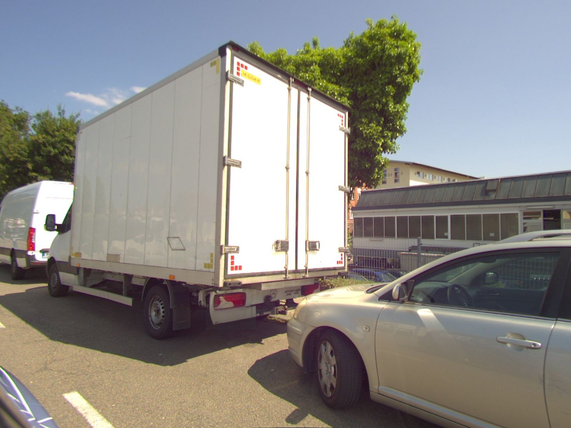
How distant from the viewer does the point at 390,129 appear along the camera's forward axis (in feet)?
24.8

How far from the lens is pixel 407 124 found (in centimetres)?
803

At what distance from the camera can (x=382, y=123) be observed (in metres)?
7.26

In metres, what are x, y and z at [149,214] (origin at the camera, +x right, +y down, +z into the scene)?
(-1.73, 0.00, 4.58)

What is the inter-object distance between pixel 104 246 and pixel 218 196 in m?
2.78

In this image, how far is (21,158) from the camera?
2366cm

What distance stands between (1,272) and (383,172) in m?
10.8

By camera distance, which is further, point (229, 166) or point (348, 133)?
point (348, 133)

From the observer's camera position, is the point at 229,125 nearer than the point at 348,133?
Yes

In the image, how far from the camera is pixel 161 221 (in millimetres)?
4376

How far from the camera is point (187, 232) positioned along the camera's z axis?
3.98m

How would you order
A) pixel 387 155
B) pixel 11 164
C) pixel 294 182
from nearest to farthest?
pixel 294 182 < pixel 387 155 < pixel 11 164

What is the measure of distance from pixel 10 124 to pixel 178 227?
42.0m

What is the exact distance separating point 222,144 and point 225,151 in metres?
0.08

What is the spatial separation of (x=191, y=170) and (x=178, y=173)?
28 cm

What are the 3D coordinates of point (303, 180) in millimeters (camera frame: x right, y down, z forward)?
(237, -415, 4559)

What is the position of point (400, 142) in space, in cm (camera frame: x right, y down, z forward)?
(254, -155, 781)

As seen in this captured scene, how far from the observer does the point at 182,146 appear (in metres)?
4.15

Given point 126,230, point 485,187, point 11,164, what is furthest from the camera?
point 485,187

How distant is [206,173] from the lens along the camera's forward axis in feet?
12.6

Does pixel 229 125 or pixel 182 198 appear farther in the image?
pixel 182 198

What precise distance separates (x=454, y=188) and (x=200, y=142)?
29.2 metres

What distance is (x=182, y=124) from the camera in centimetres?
422
